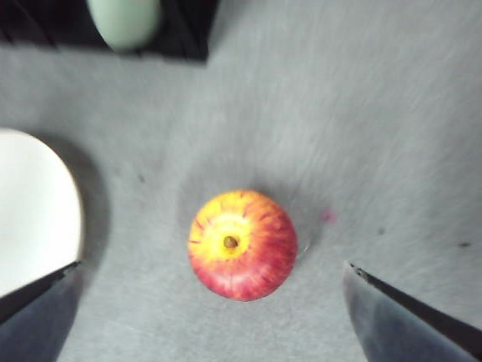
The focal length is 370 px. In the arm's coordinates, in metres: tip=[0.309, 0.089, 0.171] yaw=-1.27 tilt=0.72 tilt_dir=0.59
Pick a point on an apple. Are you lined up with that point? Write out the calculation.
Apple: pixel (242, 243)
Where the gripper would land if lowered vertically: (259, 291)
Error right in the image ≈ -0.009 m
Error up in the image ≈ 0.028 m
Image right, in the arm's axes = (cos(yaw), sin(yaw)) = (cos(-1.27), sin(-1.27)) = (0.296, -0.955)
Image up, in the arm's axes = (-sin(yaw), cos(yaw)) = (0.955, 0.296)
Move = error right × image right + error up × image up = -0.009 × (0.296, -0.955) + 0.028 × (0.955, 0.296) = (0.024, 0.017) m
Goal = tip + move = (0.309, 0.089) + (0.024, 0.017) = (0.333, 0.106) m
Length of the move = √(0.024² + 0.017²) = 0.029 m
Lined up (within 0.02 m)? 0.029 ≥ 0.02, so no
